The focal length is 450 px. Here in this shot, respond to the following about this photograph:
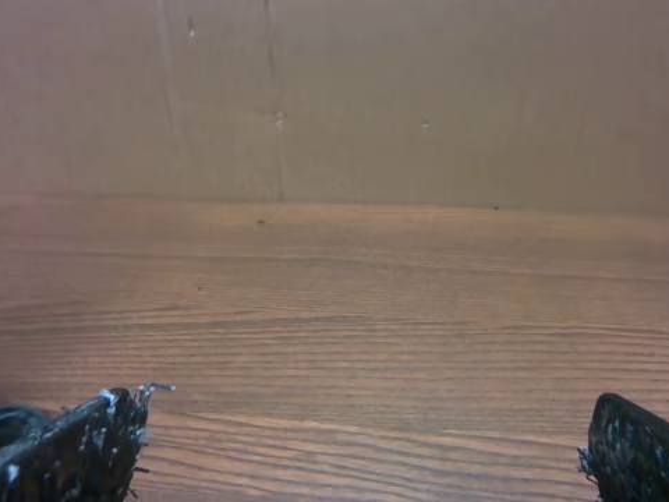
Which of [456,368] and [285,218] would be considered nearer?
[456,368]

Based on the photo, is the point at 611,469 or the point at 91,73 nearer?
the point at 611,469

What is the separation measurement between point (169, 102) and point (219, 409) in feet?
1.461

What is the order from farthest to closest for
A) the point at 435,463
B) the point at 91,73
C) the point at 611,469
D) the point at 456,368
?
the point at 91,73, the point at 456,368, the point at 435,463, the point at 611,469

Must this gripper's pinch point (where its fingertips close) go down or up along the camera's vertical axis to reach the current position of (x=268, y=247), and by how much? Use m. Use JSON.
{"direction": "up", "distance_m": 0.039}

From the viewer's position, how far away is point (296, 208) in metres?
0.640

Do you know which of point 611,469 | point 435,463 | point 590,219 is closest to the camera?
point 611,469

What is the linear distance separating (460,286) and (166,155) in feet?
1.478

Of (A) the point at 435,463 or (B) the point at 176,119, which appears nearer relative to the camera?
(A) the point at 435,463

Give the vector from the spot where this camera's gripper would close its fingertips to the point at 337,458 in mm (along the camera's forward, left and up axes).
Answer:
(197, 5, -99)

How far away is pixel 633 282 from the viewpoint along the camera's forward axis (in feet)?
1.455

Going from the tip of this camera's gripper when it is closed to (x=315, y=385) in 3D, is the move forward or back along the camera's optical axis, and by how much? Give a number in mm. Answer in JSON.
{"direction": "forward", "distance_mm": 253}

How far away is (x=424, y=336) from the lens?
389mm

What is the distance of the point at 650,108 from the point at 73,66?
0.741 metres

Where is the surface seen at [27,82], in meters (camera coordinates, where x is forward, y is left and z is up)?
(0.637, 0.410, 0.226)

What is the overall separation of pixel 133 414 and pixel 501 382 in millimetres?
305

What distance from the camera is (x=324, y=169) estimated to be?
2.072ft

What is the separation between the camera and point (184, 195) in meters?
0.683

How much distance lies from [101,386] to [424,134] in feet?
1.490

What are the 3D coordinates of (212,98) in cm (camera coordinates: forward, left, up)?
(60.9, 15.9, 20.1)

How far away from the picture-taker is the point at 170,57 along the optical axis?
593 millimetres

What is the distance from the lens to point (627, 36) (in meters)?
0.495

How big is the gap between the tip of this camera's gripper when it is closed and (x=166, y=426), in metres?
0.273

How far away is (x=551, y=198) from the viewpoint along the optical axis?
0.600 m

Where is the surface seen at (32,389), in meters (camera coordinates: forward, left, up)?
(0.363, 0.229, -0.106)

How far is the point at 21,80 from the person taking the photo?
25.04 inches

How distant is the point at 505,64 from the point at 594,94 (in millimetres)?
118
